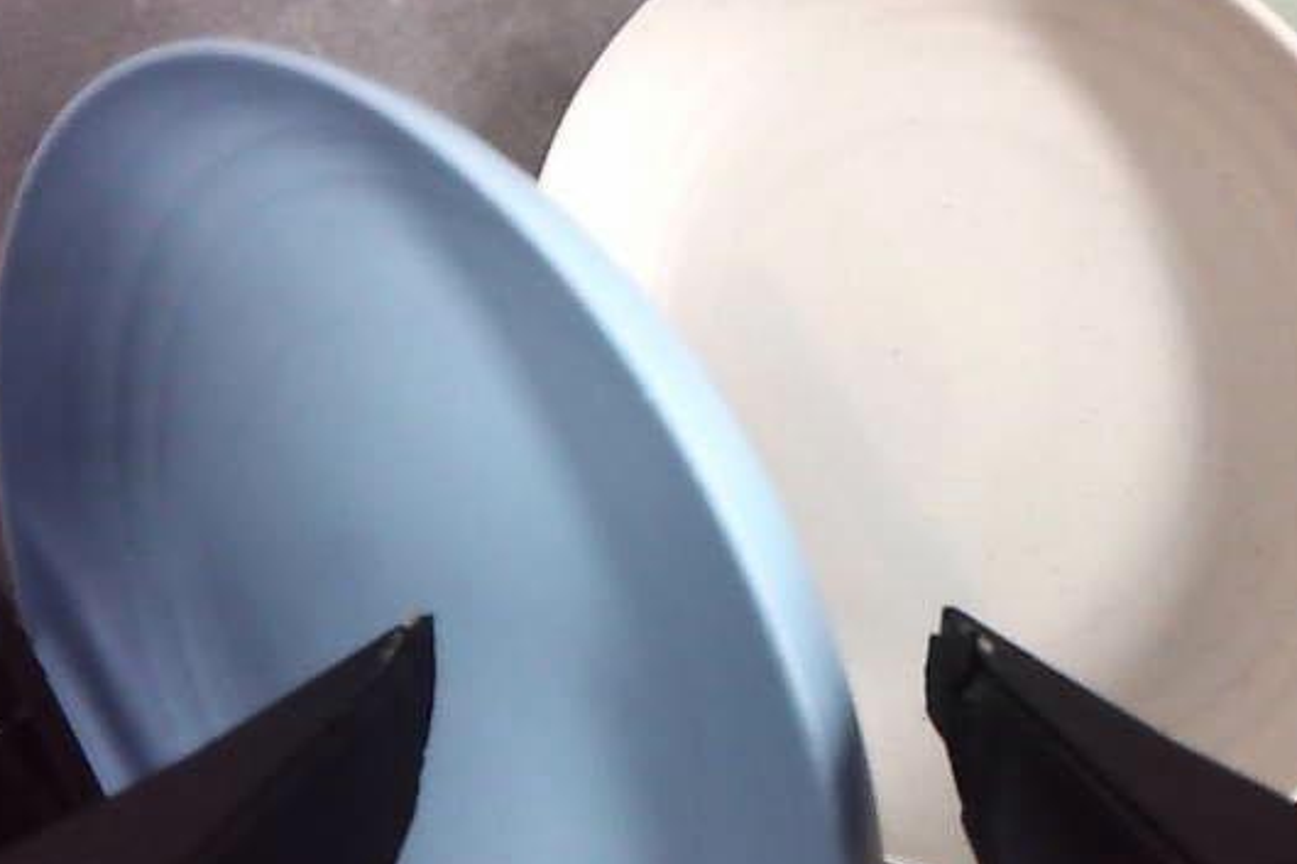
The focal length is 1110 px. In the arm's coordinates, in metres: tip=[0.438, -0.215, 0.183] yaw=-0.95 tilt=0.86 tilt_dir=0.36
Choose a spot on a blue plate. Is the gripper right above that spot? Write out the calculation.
Blue plate: pixel (412, 547)
Going straight down, the gripper lands at: (636, 694)
Error right in the image ≈ -0.031 m
Error up in the image ≈ 0.030 m
Image right, in the arm's axes = (cos(yaw), sin(yaw)) = (cos(-0.95), sin(-0.95)) = (0.582, -0.813)
Image up, in the arm's axes = (-sin(yaw), cos(yaw)) = (0.813, 0.582)
Move = error right * image right + error up * image up = -0.031 * (0.582, -0.813) + 0.030 * (0.813, 0.582) = (0.006, 0.043) m
Goal = tip + move = (0.438, -0.215) + (0.006, 0.043) = (0.444, -0.172) m
Length of the move = sqrt(0.006^2 + 0.043^2) = 0.043 m
Lined up (within 0.02 m)? 0.043 >= 0.02, so no
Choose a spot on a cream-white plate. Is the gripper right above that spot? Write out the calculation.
Cream-white plate: pixel (1036, 326)
Going straight down, the gripper lands at: (636, 694)
Error right in the image ≈ 0.087 m
Error up in the image ≈ 0.084 m
Image right, in the arm's axes = (cos(yaw), sin(yaw)) = (cos(-0.95), sin(-0.95)) = (0.582, -0.813)
Image up, in the arm's axes = (-sin(yaw), cos(yaw)) = (0.813, 0.582)
Move = error right * image right + error up * image up = 0.087 * (0.582, -0.813) + 0.084 * (0.813, 0.582) = (0.119, -0.022) m
Goal = tip + move = (0.438, -0.215) + (0.119, -0.022) = (0.557, -0.237) m
Length of the move = sqrt(0.119^2 + (-0.022)^2) = 0.121 m
Lined up (within 0.02 m)? 0.121 >= 0.02, so no
